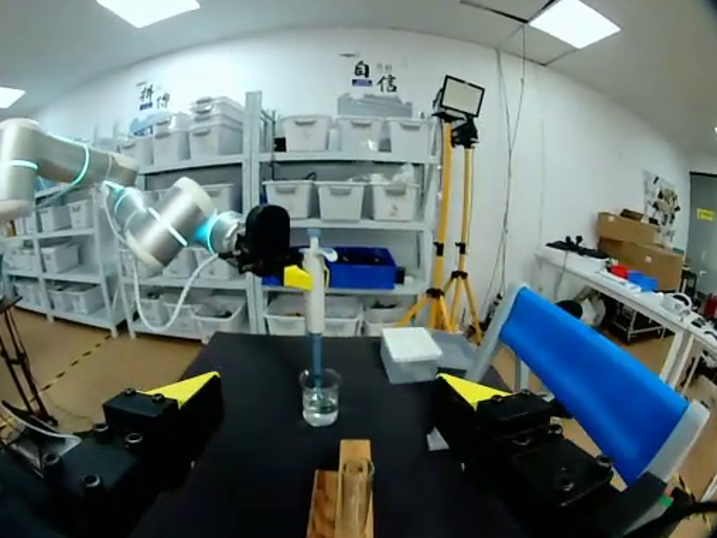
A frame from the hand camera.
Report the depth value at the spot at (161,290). 7.0 feet
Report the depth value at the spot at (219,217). 1.7 feet
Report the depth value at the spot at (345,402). 1.7 feet
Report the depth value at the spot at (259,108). 5.2 feet
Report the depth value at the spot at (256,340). 2.4 feet
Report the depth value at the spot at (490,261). 8.1 feet
